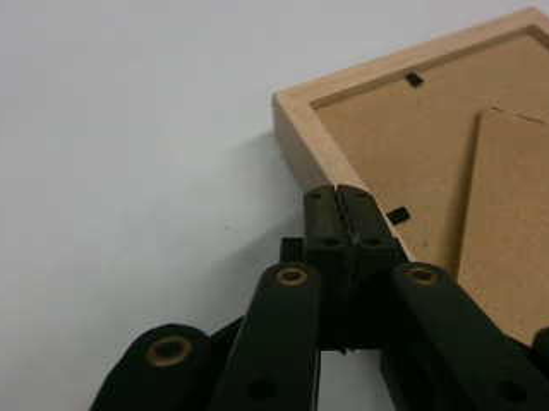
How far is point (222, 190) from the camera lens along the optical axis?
14.4 centimetres

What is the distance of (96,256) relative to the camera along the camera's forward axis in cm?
13.3

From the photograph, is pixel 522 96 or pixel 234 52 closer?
pixel 522 96

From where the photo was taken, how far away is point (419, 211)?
0.316 ft

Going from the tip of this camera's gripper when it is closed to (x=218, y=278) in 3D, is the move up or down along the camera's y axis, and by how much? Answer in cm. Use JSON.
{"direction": "down", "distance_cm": 2.2}

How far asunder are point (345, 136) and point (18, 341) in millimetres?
119

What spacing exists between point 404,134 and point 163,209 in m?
0.089

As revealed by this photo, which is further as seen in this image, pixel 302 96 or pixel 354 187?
pixel 302 96

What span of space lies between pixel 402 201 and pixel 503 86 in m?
0.062

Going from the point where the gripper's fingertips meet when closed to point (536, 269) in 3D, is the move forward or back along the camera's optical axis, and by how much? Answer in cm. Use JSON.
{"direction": "back", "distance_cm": 2.7}

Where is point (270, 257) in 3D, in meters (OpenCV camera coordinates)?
(-0.001, 0.018, 0.130)

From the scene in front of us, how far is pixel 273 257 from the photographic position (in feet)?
0.425

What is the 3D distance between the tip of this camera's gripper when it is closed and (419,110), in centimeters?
4.3

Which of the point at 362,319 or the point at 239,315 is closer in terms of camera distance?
the point at 362,319

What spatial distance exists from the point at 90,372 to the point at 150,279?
0.103 ft

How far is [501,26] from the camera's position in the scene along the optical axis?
5.22 inches

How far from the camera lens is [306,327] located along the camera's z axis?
5.5cm

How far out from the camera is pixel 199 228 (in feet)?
0.448

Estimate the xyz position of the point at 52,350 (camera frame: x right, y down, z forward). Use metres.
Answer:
(-0.068, 0.045, 0.118)

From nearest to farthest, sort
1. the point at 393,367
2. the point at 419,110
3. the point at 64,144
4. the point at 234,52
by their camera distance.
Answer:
the point at 393,367 → the point at 419,110 → the point at 64,144 → the point at 234,52

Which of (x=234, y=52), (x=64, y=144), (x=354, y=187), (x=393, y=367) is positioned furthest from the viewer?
(x=234, y=52)

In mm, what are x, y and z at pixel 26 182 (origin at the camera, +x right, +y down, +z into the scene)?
(-95, -9, 150)

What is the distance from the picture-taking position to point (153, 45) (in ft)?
0.616

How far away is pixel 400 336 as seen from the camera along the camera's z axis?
0.215 feet

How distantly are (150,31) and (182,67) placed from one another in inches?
1.32

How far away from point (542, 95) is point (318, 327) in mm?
115

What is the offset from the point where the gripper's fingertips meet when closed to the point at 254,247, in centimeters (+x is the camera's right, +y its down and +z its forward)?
(-2.4, 1.3, 2.1)
